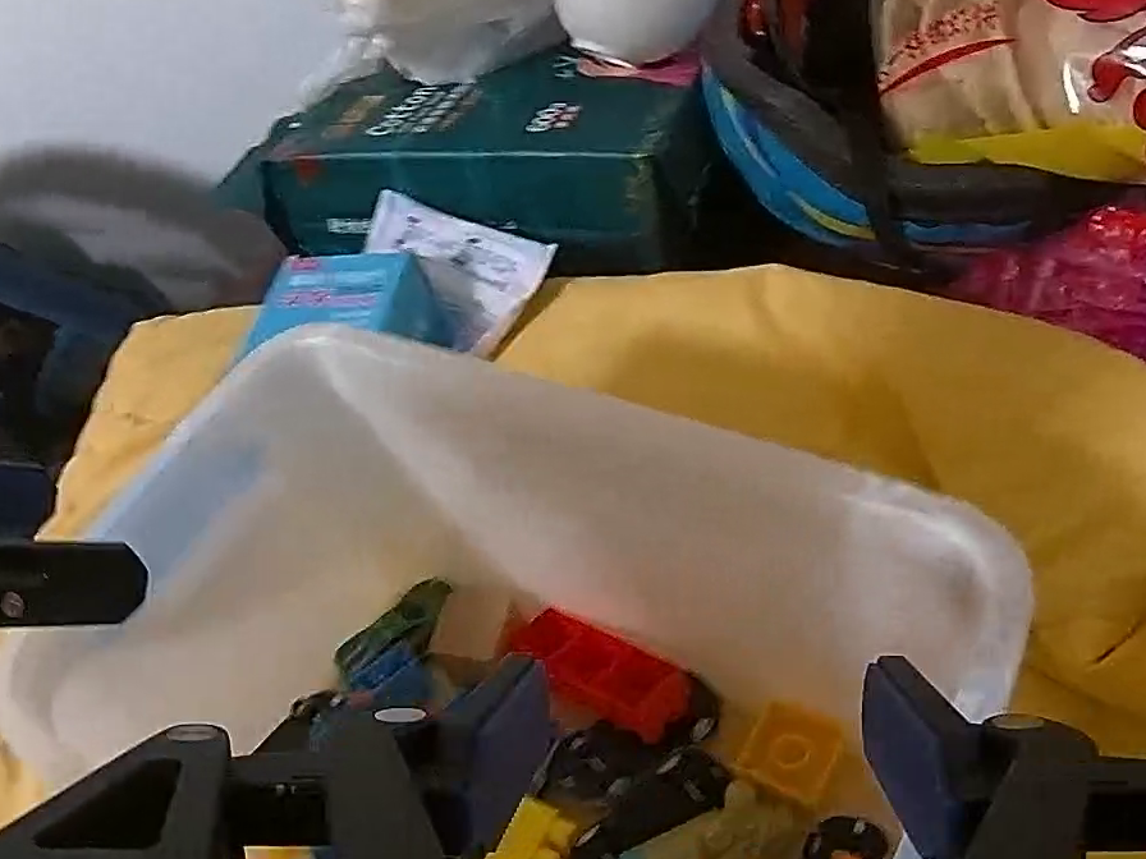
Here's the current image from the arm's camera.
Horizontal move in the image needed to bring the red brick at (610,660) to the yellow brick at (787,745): right.
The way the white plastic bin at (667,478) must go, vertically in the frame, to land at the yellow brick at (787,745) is down.
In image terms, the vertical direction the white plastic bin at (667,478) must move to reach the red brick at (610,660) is down.
